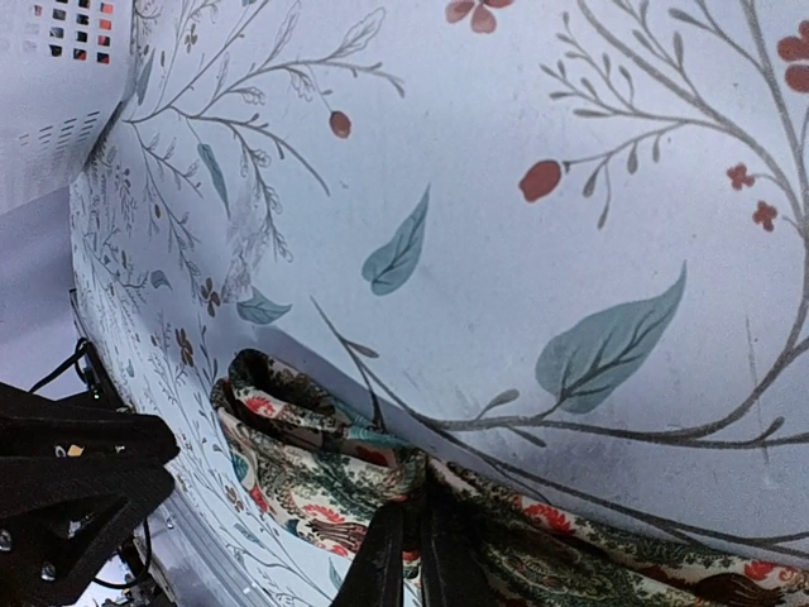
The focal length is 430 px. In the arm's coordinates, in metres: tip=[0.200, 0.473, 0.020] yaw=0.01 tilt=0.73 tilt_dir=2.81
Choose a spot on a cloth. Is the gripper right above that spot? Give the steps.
Cloth: pixel (312, 462)
Where the gripper would land: (412, 521)
Error right in the picture ~ -0.020 m
Error up in the picture ~ 0.015 m
Picture right, in the arm's axes = (cos(yaw), sin(yaw)) = (cos(0.01), sin(0.01)) = (1.000, 0.010)
Picture up, in the arm's axes = (-sin(yaw), cos(yaw)) = (-0.010, 1.000)
Move = error right * picture right + error up * picture up = -0.020 * (1.000, 0.010) + 0.015 * (-0.010, 1.000) = (-0.020, 0.015) m
Target = tip + move = (0.200, 0.473) + (-0.020, 0.015) = (0.180, 0.488) m
Distance to move = sqrt((-0.020)**2 + 0.015**2) = 0.025 m
Lined up (within 0.02 m)? 0.025 >= 0.02, so no
